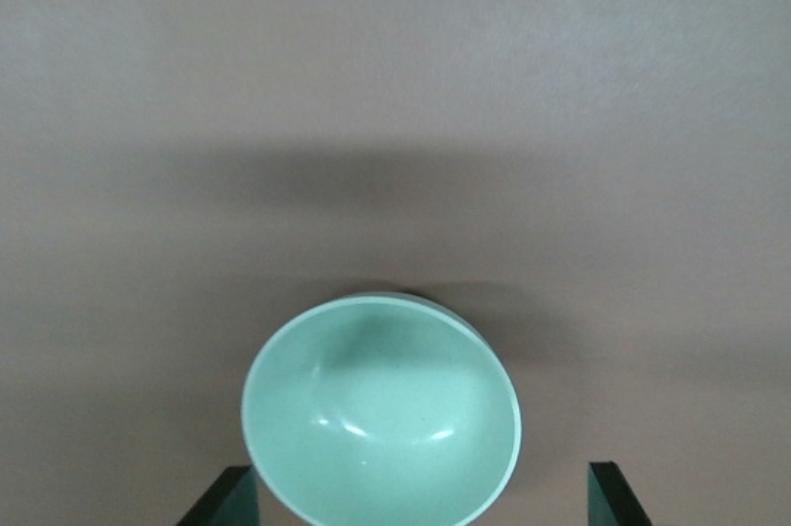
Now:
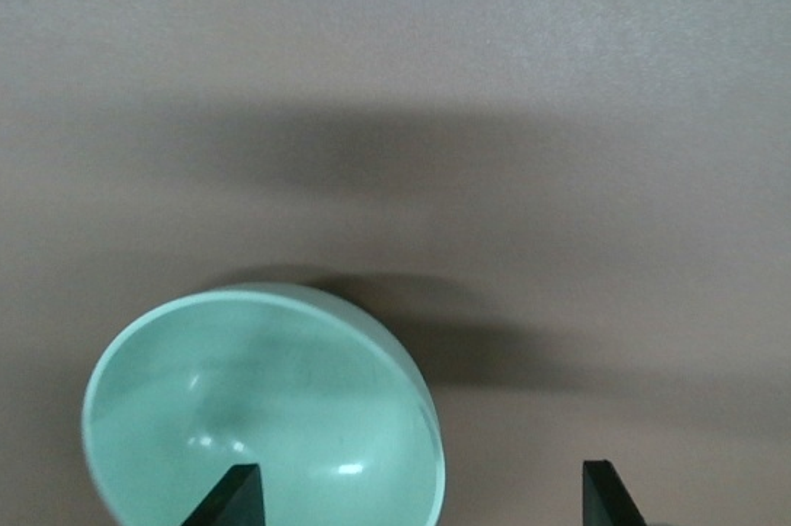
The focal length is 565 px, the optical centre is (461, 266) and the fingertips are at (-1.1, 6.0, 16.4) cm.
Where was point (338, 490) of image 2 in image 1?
[436, 451]
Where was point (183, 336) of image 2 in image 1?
[309, 341]
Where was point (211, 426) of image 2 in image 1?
[332, 409]
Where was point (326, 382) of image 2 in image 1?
[422, 366]
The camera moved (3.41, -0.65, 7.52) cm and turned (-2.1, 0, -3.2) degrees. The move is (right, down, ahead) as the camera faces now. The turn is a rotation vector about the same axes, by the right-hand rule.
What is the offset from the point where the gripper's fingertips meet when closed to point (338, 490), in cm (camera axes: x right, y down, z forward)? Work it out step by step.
Match in image 1: (436, 451)
Lens distortion: small
Without the rotation = (436, 451) rotated by (2.1, 0, 3.2) degrees = (427, 427)
Disparity in x = 427 - 338 = 89 px
Pixels from centre = 427 - 461 = -34 px
Depth = (focal length · move right - pixels from centre · move ahead) / disparity = (565 · 3.41 - (-34) · 7.52) / 89 = (1926.65 - (-255.68)) / 89 = 2182.33 / 89 = 24.5 cm
Right of the camera = (x - centre x) · depth / focal length = (338 - 461) · 24.5 / 565 = -5.3 cm
Down from the camera = (y - centre y) · depth / focal length = (490 - 266) · 24.5 / 565 = 9.7 cm
From the fingertips = (right, down, depth) - fingertips = (-5.3, 9.7, 24.5) - (-1.1, 6.0, 16.4) = (-4.2, 3.7, 8.1) cm
Between the fingers? no
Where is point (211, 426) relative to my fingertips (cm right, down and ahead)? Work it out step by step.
Match in image 1: (332, 409)
Lens distortion: small
Without the rotation = (332, 409) rotated by (2.1, 0, 3.2) degrees = (326, 380)
Disparity in x = 326 - 211 = 115 px
Pixels from centre = 326 - 461 = -135 px
Depth = (focal length · move right - pixels from centre · move ahead) / disparity = (565 · 3.41 - (-135) · 7.52) / 115 = (1926.65 - (-1015.2)) / 115 = 2941.85 / 115 = 25.6 cm
Right of the camera = (x - centre x) · depth / focal length = (211 - 461) · 25.6 / 565 = -11.3 cm
Down from the camera = (y - centre y) · depth / focal length = (426 - 266) · 25.6 / 565 = 7.2 cm
From the fingertips = (right, down, depth) - fingertips = (-11.3, 7.2, 25.6) - (-1.1, 6.0, 16.4) = (-10.2, 1.2, 9.2) cm
Between the fingers? no
